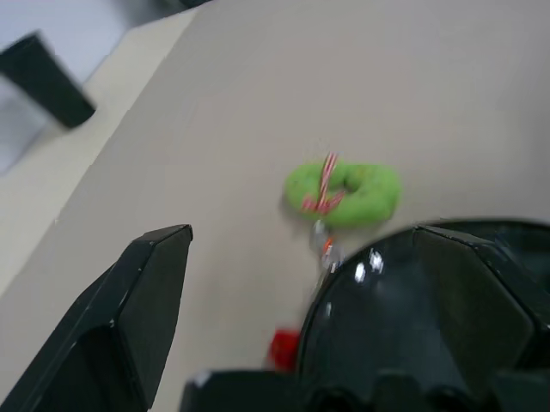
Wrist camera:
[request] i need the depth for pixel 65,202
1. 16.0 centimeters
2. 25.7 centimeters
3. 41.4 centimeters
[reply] 3
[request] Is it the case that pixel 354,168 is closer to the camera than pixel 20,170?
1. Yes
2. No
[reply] 1
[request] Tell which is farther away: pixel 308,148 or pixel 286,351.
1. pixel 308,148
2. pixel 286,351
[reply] 1
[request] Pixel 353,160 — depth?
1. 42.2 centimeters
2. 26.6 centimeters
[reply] 2
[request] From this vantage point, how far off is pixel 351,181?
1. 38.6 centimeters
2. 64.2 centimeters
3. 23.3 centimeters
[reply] 3
